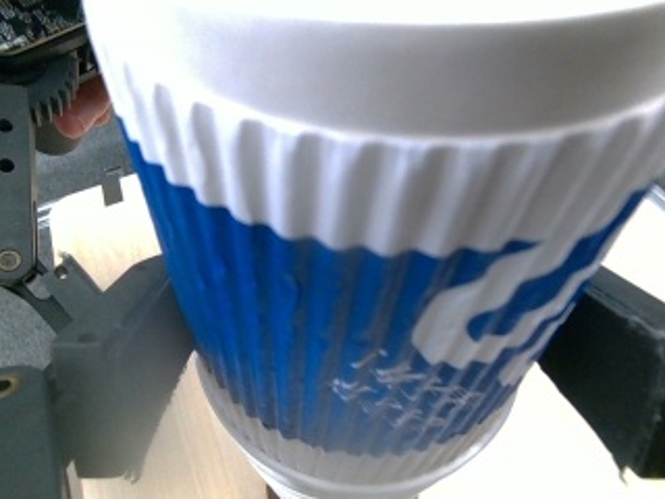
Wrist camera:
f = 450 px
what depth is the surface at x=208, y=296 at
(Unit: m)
Roughly 0.062 meters.

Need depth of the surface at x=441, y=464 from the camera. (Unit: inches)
Roughly 3.2 inches.

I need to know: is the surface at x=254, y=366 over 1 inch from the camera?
yes

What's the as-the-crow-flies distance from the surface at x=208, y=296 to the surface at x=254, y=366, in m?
The distance is about 0.013 meters.

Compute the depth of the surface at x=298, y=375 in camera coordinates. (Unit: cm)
Its depth is about 6.4 centimeters.

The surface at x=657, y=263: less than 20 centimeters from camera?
no

